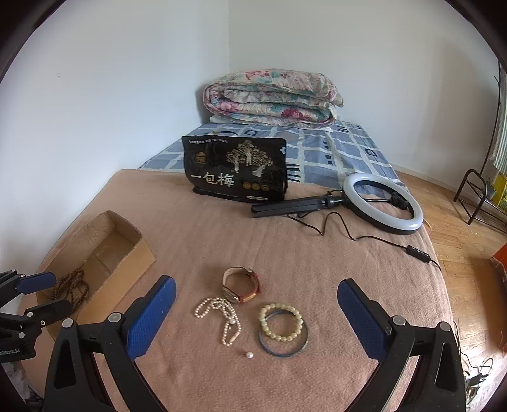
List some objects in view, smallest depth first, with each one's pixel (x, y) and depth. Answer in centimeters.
pearl bead bracelet: [299, 321], 24.2 cm
red strap wristwatch: [231, 296], 26.4 cm
white pearl necklace: [223, 305], 26.7 cm
cardboard box: [112, 254], 31.8 cm
white ring light: [388, 222], 36.0 cm
black food bag: [249, 169], 39.5 cm
folded floral quilt: [283, 98], 85.9 cm

